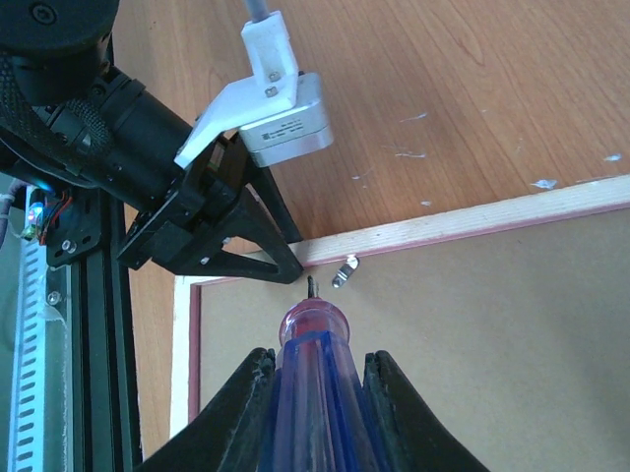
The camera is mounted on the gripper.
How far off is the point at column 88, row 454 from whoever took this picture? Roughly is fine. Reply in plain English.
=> Somewhere near 29 cm.
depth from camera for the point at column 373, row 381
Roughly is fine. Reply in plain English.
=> The depth is 7 cm.
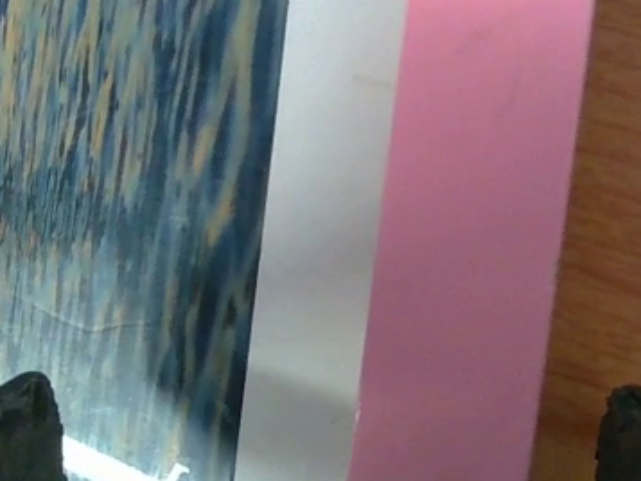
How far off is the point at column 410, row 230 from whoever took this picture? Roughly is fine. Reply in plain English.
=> Somewhere near 8 cm.
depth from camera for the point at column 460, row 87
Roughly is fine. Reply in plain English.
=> The depth is 8 cm.
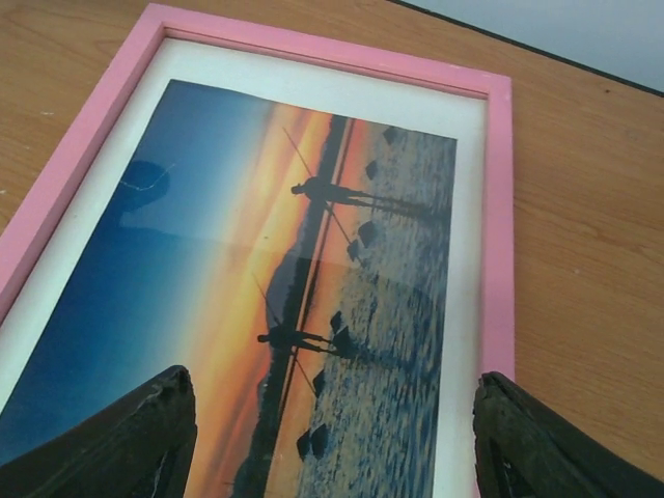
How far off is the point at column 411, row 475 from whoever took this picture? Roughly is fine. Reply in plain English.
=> Somewhere near 24 cm.
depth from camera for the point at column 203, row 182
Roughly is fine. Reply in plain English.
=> The depth is 31 cm.
